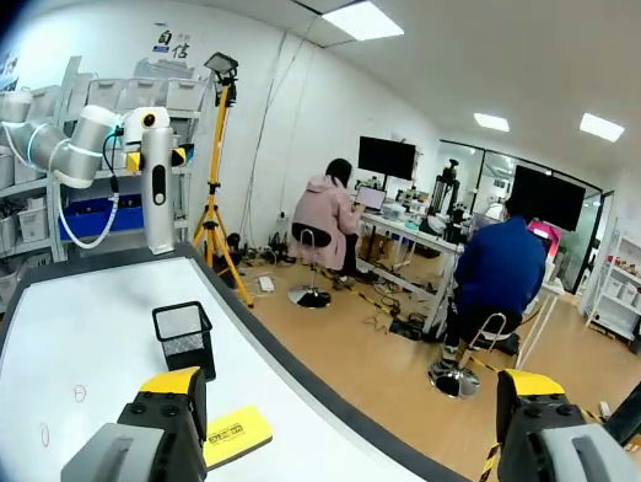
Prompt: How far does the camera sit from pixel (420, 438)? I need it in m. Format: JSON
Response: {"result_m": 0.921}

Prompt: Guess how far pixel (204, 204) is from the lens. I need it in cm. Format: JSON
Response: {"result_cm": 236.7}

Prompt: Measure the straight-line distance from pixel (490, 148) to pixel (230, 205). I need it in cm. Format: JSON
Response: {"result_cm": 529.5}

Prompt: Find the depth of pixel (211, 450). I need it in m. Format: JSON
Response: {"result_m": 0.195}

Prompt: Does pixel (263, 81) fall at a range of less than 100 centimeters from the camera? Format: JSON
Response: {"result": false}

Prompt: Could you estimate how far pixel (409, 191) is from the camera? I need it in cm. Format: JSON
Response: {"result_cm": 274.0}

